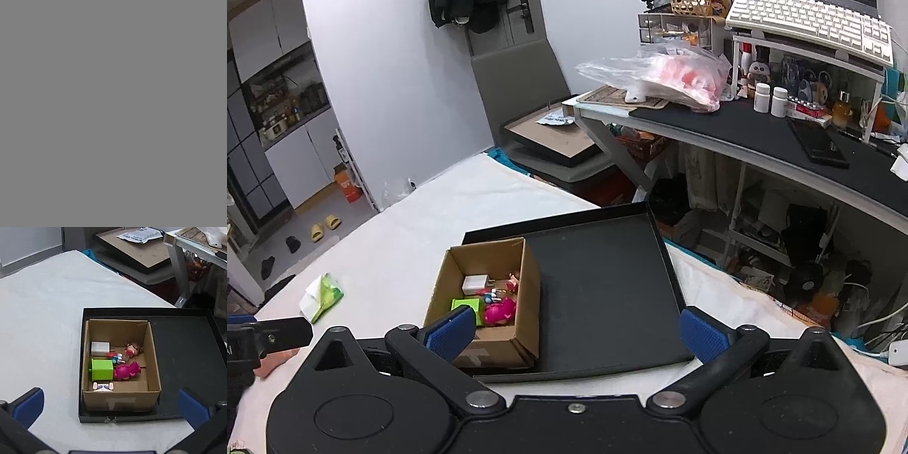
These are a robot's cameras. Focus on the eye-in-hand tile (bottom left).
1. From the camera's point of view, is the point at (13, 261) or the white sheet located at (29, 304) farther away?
the point at (13, 261)
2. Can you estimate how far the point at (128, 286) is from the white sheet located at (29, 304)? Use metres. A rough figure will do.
approx. 0.36 m
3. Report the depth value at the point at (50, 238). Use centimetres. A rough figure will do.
approx. 181 cm
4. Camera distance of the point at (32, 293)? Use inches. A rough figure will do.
approx. 30 in
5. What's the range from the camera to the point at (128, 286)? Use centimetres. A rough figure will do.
approx. 80 cm
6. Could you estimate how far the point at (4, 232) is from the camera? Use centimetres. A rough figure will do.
approx. 147 cm
